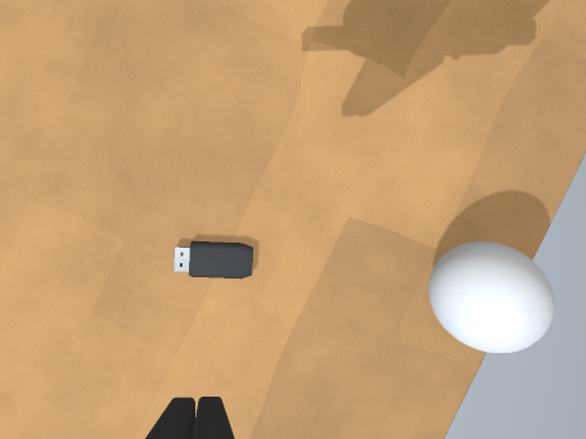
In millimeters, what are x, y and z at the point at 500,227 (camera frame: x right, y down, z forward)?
(120, 3, 278)

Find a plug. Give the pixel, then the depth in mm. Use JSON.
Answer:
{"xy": [215, 259], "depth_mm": 245}

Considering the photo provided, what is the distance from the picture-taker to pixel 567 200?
107.3cm

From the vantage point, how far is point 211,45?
229 millimetres

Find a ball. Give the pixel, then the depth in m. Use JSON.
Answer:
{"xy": [491, 297], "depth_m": 0.226}

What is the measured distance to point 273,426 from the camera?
0.278 meters

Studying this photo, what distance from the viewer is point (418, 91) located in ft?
0.835

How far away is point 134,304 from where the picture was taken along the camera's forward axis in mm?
250

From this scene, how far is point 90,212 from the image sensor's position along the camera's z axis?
0.235 metres

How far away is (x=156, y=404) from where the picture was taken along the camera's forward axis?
263 mm

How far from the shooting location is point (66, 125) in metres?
0.223

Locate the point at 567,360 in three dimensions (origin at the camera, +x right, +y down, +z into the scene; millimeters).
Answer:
(618, 314, 1147)
